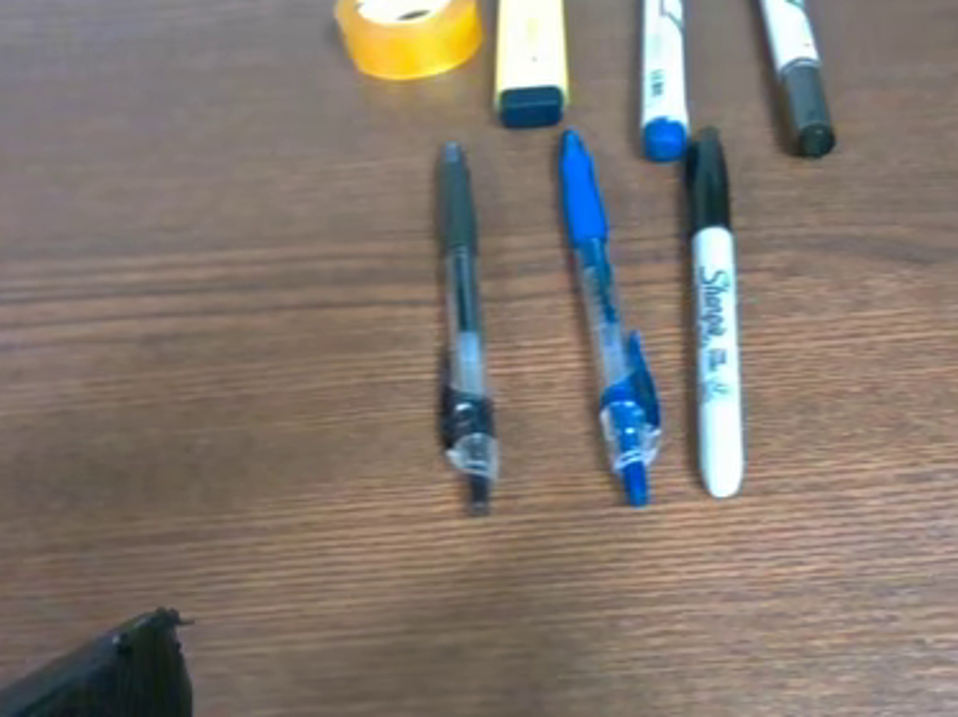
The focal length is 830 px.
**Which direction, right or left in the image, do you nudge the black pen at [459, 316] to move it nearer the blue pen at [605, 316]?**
right

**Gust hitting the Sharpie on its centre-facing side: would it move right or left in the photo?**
right

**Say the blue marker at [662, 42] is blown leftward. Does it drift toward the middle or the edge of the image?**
the middle

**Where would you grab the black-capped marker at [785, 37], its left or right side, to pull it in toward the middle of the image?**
left

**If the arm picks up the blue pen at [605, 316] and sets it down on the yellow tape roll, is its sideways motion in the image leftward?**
yes

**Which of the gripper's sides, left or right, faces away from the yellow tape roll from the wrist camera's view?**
right

